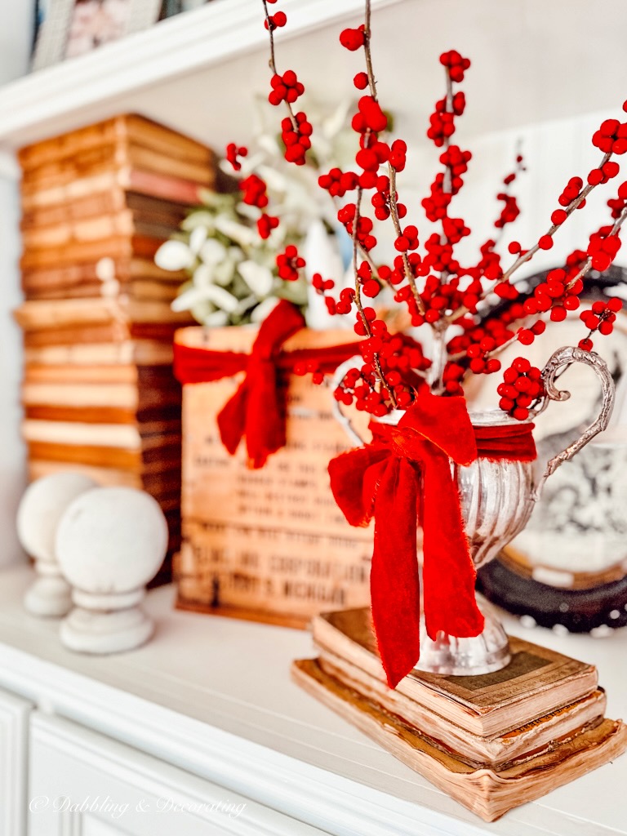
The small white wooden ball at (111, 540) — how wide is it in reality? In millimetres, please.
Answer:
88 mm.
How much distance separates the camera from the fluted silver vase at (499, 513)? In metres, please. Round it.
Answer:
0.69 m.
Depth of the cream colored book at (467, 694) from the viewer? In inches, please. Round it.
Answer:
26 in.
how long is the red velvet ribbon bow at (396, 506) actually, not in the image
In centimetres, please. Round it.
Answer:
18 cm.
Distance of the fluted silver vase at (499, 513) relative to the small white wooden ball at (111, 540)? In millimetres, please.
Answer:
324 mm.
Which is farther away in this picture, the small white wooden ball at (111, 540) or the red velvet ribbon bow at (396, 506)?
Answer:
The small white wooden ball.
